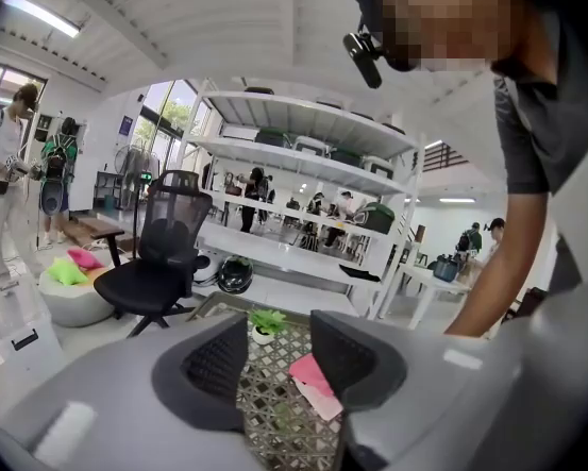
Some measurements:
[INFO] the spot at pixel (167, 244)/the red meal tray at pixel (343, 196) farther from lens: can't see any red meal tray
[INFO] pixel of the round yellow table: not in the image
[INFO] cloth pixel: (311, 371)
